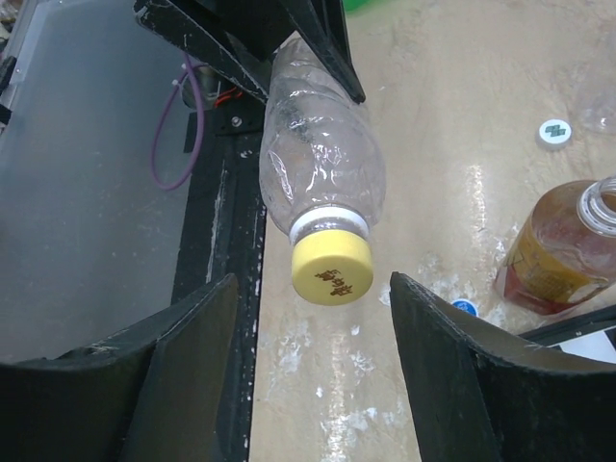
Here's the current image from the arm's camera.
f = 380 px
If a hook dragged the amber-brown bottle at (559, 264) horizontally until it lined up with the picture's centre, would it move right or left? -> left
In a left-right mirrored copy of the photo, which side of the yellow cap at (332, 259) is the amber-brown bottle at (559, 264) on, left or right? -> left
From the wrist camera's view, if the gripper slides left, is it moving toward or away from the white cap at (554, 132)? -> away from
If the picture were mirrored vertically, on which side of the white cap at (554, 132) would the yellow cap at (332, 259) show up, left or right? -> left
